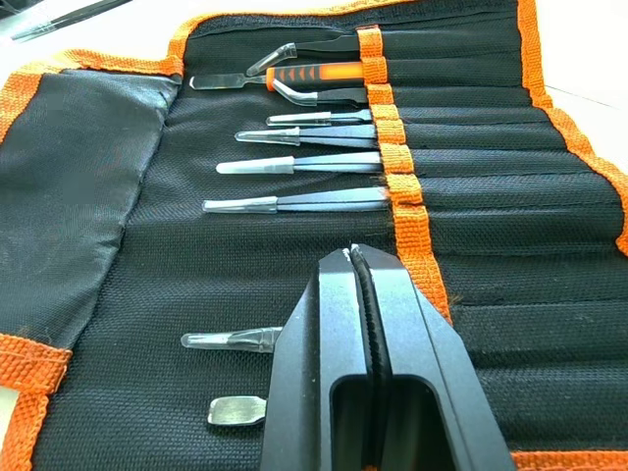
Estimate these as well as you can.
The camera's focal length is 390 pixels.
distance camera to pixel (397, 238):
11.0 cm
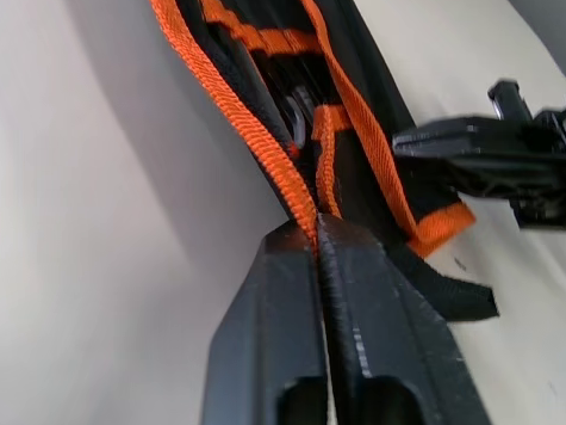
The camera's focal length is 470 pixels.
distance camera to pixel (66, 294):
9.9 cm
